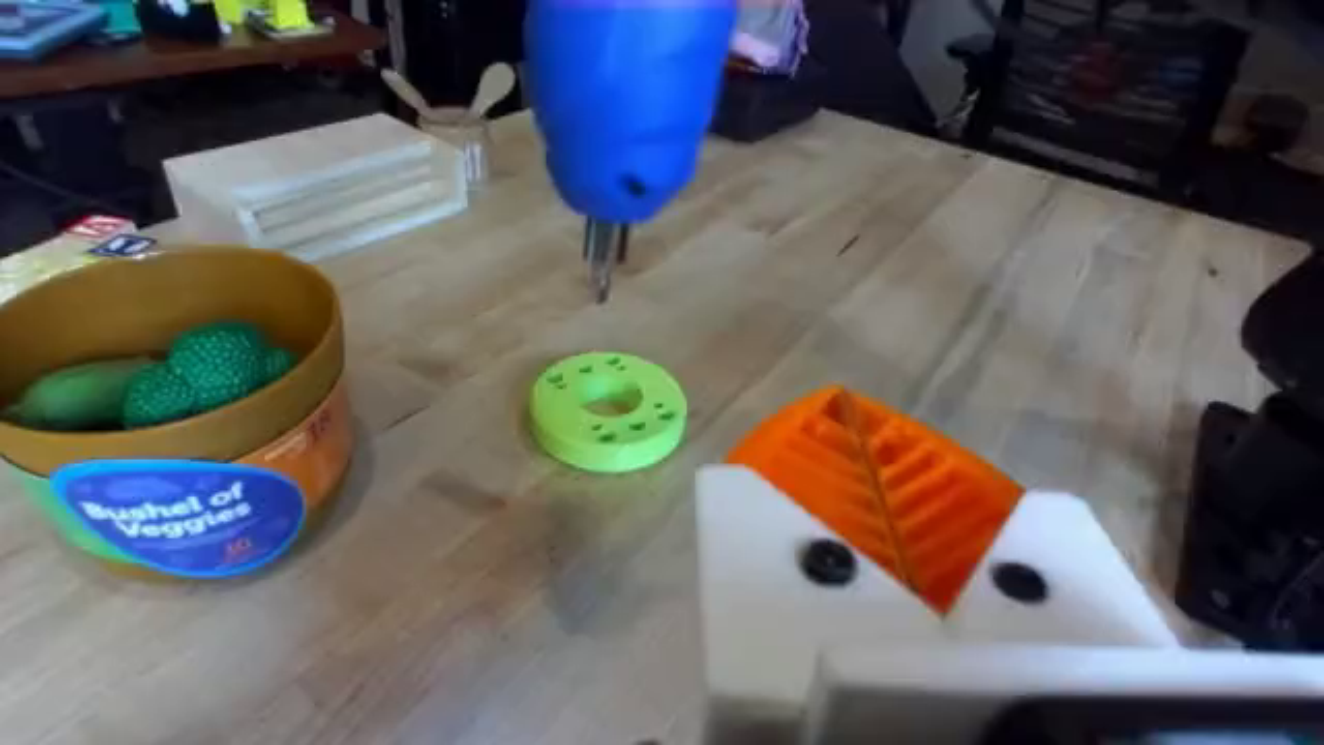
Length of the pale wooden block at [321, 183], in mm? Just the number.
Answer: 221
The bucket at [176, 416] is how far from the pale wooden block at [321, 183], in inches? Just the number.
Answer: 12.6
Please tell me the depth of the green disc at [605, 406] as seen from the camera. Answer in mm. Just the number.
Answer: 433
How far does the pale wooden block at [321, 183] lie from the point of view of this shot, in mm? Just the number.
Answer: 545
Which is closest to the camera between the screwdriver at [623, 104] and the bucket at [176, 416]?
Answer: screwdriver
